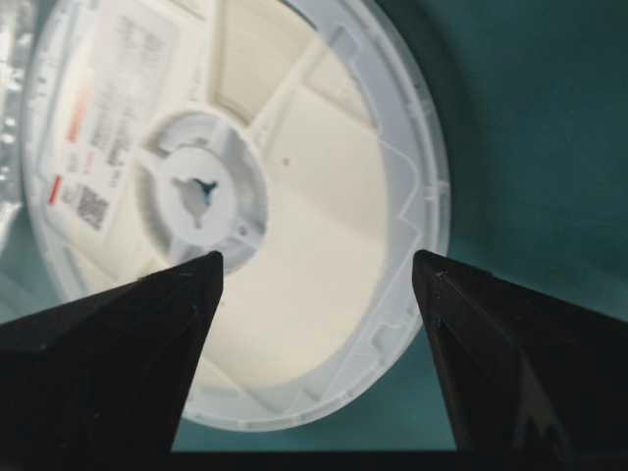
1. Along the viewing direction, how far away is the spot at (x=524, y=331)?
A: 9 cm
B: 5 cm
A: 9 cm
2. From the viewpoint of this shot, is the reel near (x=293, y=195) under 10 cm away?
A: Yes
B: No
B: No
3. The spot at (x=254, y=171) is how far from the camera?
A: 41 cm
B: 21 cm
B: 21 cm
4. If I'm looking through this camera, how far away is the spot at (x=517, y=202)?
A: 11 cm
B: 17 cm
C: 7 cm
B: 17 cm
5. Please report the distance between the lens and the spot at (x=302, y=80).
A: 19 cm
B: 38 cm
A: 19 cm
6. Could you check which is nearer to the camera, the spot at (x=26, y=144) or the spot at (x=527, y=91)?
A: the spot at (x=527, y=91)
B: the spot at (x=26, y=144)
A: the spot at (x=527, y=91)
